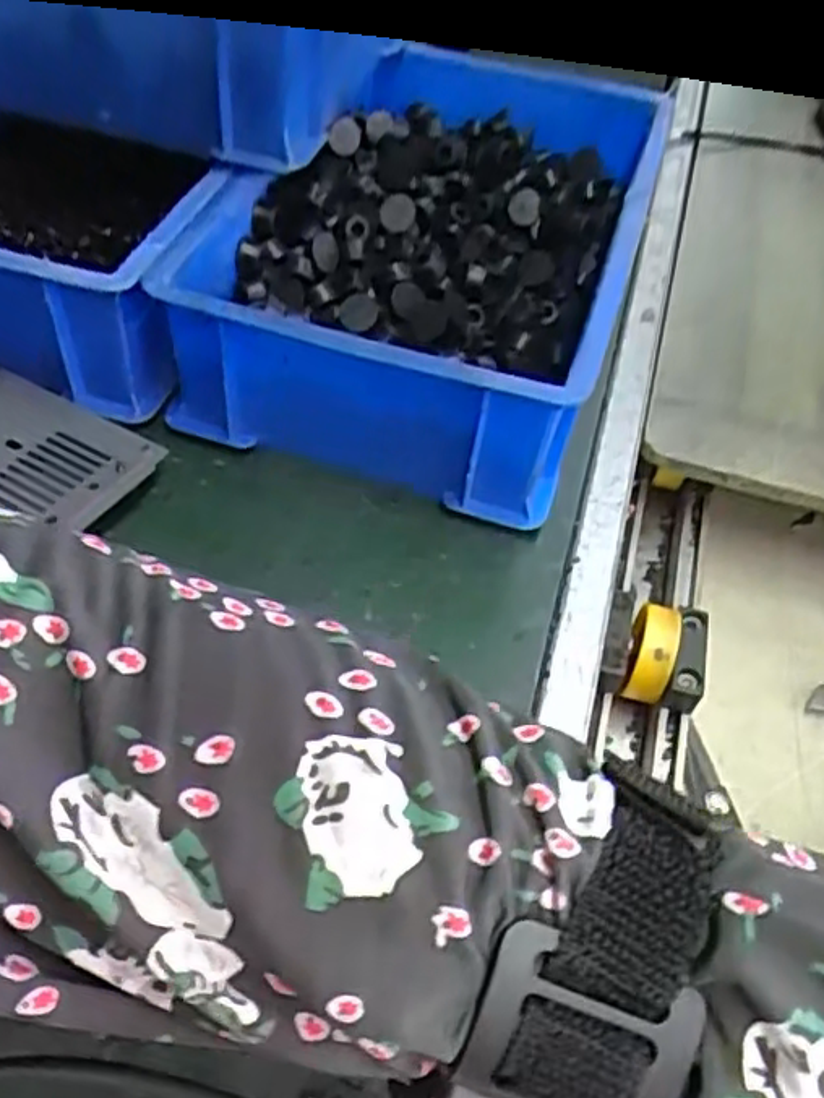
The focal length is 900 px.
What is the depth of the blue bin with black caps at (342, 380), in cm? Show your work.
Opposite edges: (154, 266), (592, 393)
Real size ≈ 25.1 cm
Size in pixels = sqrt((592 - 154)^2 + (393 - 266)^2) = 456 px
Distance from the camera = focal length * real size / size in pixels = 900 * 25.1 / 456 = 49.5 cm
